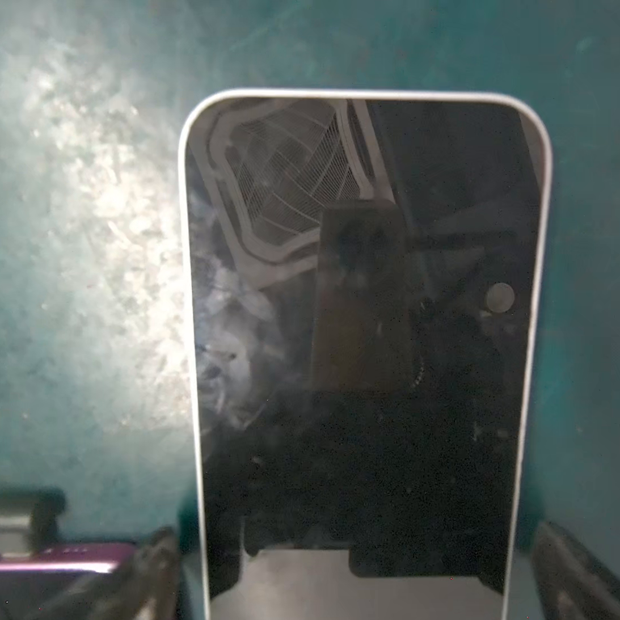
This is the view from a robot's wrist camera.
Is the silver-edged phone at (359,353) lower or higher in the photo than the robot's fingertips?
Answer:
higher
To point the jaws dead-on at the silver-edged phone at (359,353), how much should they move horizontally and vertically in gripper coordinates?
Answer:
right: 2 mm and up: 45 mm
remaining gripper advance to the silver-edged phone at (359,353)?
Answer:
14 mm
